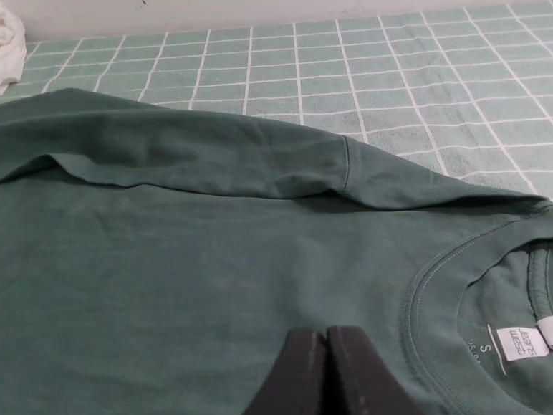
Prompt: What's the distance to the spot at (258,292) from the camera position (inches)?
Response: Estimated at 14.2 inches.

Prompt: If I'm looking through this camera, how far away is the ribbed collar at pixel (441,338) (inches)?
Response: Roughly 12.5 inches.

Prompt: Check whether the distance from the camera to the spot at (242,116) exceeds 10 inches. (yes/no)
Response: Yes.

Prompt: What's the as-the-crow-flies distance from the ribbed collar at pixel (441,338) to the spot at (102,279) (inches)?
Response: Somewhere around 7.7 inches.

Prompt: Of the spot at (167,389) and the spot at (184,289), which lies nearer to the camera?
Response: That would be the spot at (167,389).

Prompt: distance camera the spot at (102,279)
Report lengths in inches.
Response: It's about 15.1 inches away.

Prompt: Determine whether the spot at (379,259) is positioned at a distance of less than 7 inches from the camera. (yes/no)
Response: No.

